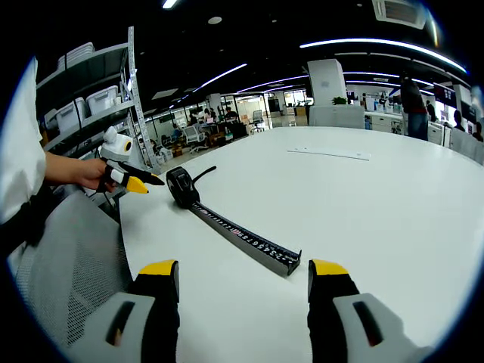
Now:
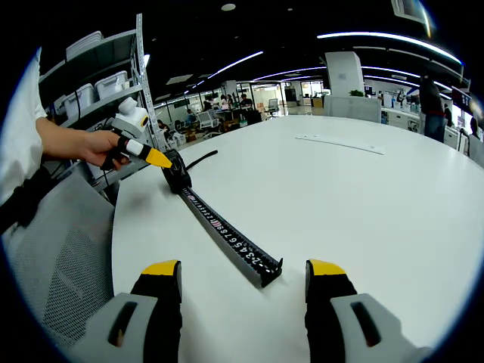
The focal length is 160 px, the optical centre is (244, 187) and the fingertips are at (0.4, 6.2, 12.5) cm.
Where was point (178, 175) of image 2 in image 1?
[188, 190]
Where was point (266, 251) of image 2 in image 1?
[285, 247]
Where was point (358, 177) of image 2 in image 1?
[350, 183]
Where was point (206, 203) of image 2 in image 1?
[220, 215]
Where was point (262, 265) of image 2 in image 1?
[284, 258]
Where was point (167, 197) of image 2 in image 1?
[177, 212]
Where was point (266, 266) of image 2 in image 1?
[289, 259]
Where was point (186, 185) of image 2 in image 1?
[195, 200]
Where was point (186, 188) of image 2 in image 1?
[195, 203]
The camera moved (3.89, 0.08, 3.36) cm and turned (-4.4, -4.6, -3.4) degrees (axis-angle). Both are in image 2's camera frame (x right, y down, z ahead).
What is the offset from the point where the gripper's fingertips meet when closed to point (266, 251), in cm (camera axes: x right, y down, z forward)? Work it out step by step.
Match in image 1: (285, 247)
Lens distortion: small
Corrected for the turn = (285, 247) rotated by (4.4, 4.6, 3.4) degrees = (294, 237)
Shift in x = 294 - 266 = 28 px
Pixels from centre = 294 - 244 = 50 px
Depth = (focal length * move right - pixels from centre * move ahead) / shift = (160 * 3.89 - 50 * 3.36) / 28 = (622.4 - 168) / 28 = 454.4 / 28 = 16.2 cm
Right of the camera ≈ 2.3 cm
Down from the camera ≈ 6.9 cm
Offset = (right, down, depth) - fingertips = (2.3, 6.9, 16.2) - (0.4, 6.2, 12.5) = (1.9, 0.7, 3.7) cm
If I closed now, would that point be between the fingertips? no
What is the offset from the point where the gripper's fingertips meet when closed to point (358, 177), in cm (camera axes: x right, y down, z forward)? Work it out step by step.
Match in image 1: (350, 183)
Lens distortion: too large to triangulate
Estimated depth ≈ 23.8 cm
Right of the camera ≈ 20.8 cm
Down from the camera ≈ -1.8 cm
Offset = (right, down, depth) - fingertips = (20.8, -1.8, 23.8) - (0.4, 6.2, 12.5) = (20.4, -8.0, 11.3) cm
If I closed now, would that point be between the fingertips? no
